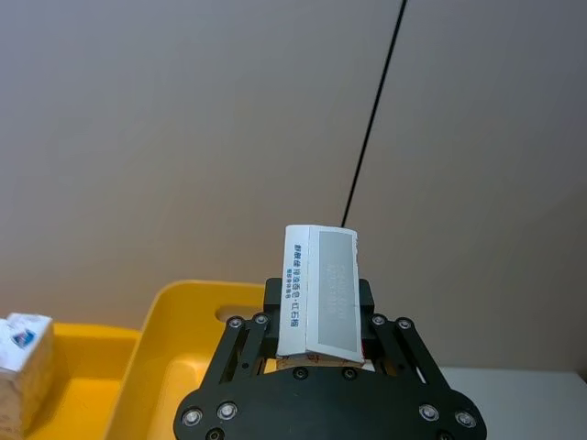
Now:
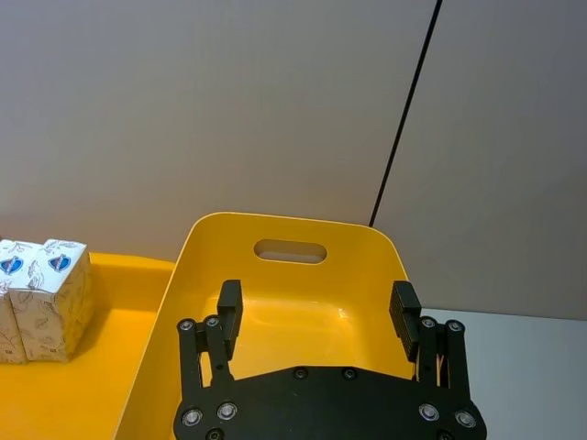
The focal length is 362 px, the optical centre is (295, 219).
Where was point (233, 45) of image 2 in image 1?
[198, 141]
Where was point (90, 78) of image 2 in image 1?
[65, 166]
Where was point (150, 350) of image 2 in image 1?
[114, 426]
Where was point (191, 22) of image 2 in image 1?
[161, 123]
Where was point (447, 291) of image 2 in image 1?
hidden
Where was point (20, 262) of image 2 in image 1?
out of view
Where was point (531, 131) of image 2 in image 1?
[453, 210]
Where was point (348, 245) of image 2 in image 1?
hidden
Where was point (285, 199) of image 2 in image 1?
[244, 268]
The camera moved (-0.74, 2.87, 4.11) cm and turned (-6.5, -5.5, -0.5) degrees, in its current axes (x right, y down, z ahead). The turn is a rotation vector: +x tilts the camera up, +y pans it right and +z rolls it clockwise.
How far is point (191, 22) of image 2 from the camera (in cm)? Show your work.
In image 1: (161, 123)
Lens distortion: small
With the camera's turn undone = (161, 123) rotated by (6.5, 5.5, 0.5) degrees = (196, 80)
Parallax in y = 80 - 22 = 58 px
Pixels from centre = 80 - 219 = -139 px
Depth = (focal length * move down - pixels from centre * move ahead) / parallax = (362 * 2.87 - (-139) * 4.11) / 58 = (1038.94 - (-571.29)) / 58 = 1610.23 / 58 = 27.8 cm
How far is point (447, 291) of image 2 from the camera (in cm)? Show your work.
In image 1: hidden, so can't triangulate
Depth by eye ~ 44.5 cm
